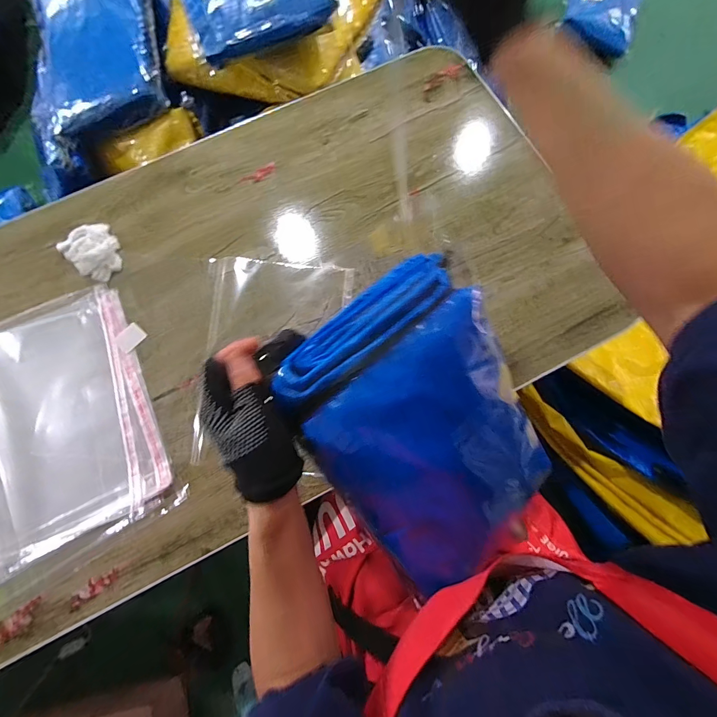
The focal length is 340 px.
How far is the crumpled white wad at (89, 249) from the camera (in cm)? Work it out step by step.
Endpoints: (75, 228), (115, 273)
Real span ≈ 9.2 cm
Span in pixels = sqrt((115 - 75)^2 + (273 - 228)^2) = 60 px
Distance = focal length * real span / span in pixels = 340 * 9.2 / 60 = 52.1 cm
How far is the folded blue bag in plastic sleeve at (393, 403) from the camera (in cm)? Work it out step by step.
Endpoints: (315, 331), (496, 549)
Real span ≈ 28.8 cm
Span in pixels = sqrt((496 - 315)^2 + (549 - 331)^2) = 283 px
Distance = focal length * real span / span in pixels = 340 * 28.8 / 283 = 34.6 cm
